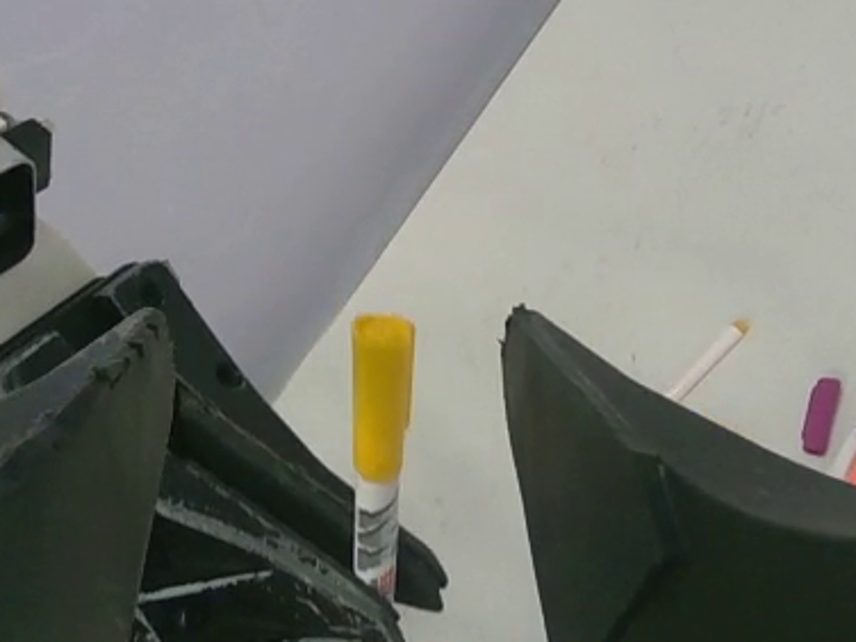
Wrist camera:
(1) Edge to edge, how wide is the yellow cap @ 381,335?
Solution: 1 cm
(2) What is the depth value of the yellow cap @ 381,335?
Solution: 17 cm
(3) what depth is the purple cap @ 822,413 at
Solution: 47 cm
